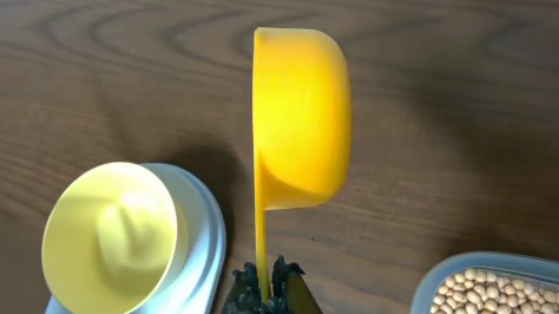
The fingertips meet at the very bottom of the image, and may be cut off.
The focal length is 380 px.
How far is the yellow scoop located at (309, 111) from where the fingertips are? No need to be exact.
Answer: 5 centimeters
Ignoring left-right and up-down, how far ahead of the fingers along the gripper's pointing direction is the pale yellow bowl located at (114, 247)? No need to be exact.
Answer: 20 centimeters
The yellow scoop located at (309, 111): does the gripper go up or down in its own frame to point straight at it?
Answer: up
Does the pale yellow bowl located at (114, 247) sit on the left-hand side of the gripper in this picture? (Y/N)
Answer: Y
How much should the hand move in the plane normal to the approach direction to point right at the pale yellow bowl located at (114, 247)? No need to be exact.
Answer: 13 centimeters to the left; 13 centimeters down
